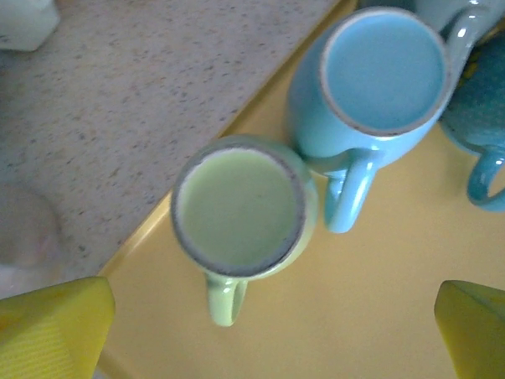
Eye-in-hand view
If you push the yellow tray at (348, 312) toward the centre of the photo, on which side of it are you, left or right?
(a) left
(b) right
(b)
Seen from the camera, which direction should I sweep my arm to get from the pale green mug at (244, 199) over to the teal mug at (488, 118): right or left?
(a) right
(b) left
(a)
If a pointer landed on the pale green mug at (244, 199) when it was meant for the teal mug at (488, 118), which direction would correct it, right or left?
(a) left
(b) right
(b)
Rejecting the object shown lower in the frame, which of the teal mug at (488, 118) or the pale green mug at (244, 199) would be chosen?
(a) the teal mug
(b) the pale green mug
(a)
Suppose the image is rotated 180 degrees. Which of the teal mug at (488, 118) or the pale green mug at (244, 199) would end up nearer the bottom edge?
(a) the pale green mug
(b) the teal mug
(b)
